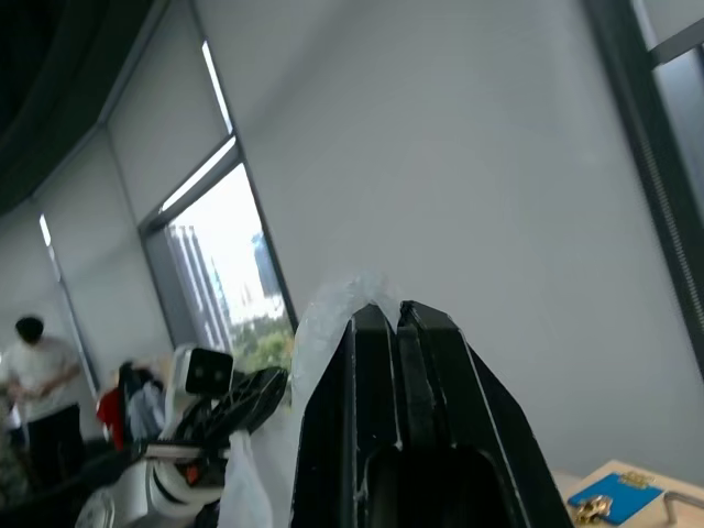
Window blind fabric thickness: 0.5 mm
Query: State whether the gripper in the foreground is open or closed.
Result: Closed, or nearly so
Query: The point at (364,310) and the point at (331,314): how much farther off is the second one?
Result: 0.9 inches.
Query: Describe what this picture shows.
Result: A tilted view from behind a black gripper shows an indoor room with pale blinds, a partly uncovered window, a white and black robot arm, a person standing at the left, and a blue item on a light wooden surface at the lower right.
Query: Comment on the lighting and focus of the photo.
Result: Dim and a bit blurry, with a bright window
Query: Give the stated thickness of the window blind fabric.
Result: 0.5 mm
